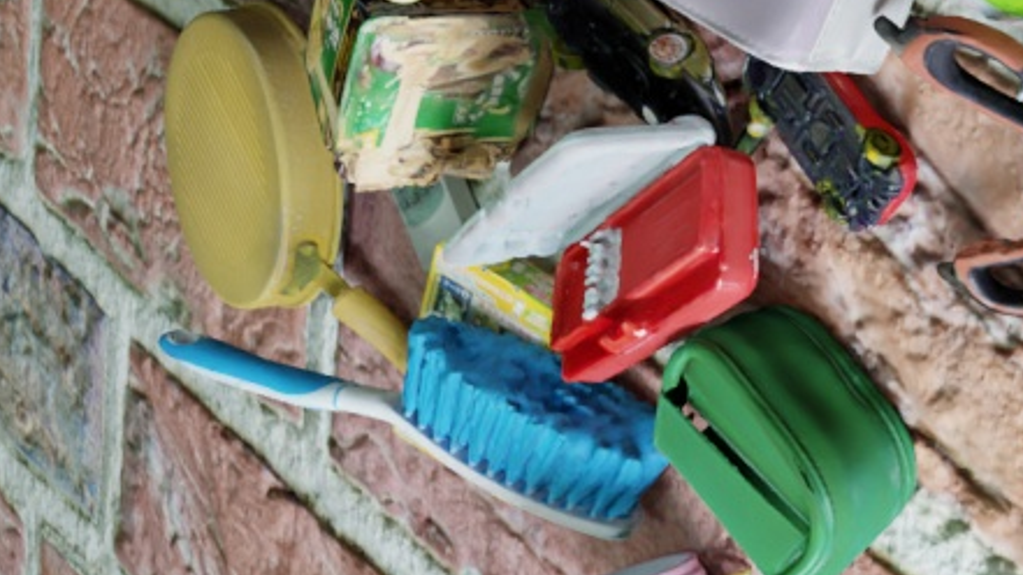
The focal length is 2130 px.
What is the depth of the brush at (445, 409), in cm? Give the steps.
Edge pixels: (160, 335), (629, 531)
Physical size across the view: about 27.8 cm
Apparent size = sqrt((629 - 160)^2 + (531 - 335)^2) = 508 px
Depth = focal length * physical size / apparent size = 2130 * 27.8 / 508 = 116.6 cm
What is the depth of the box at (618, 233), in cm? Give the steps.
Edge pixels: (549, 347), (751, 161)
Physical size across the view: about 13.4 cm
Apparent size = sqrt((751 - 549)^2 + (347 - 161)^2) = 275 px
Depth = focal length * physical size / apparent size = 2130 * 13.4 / 275 = 103.8 cm
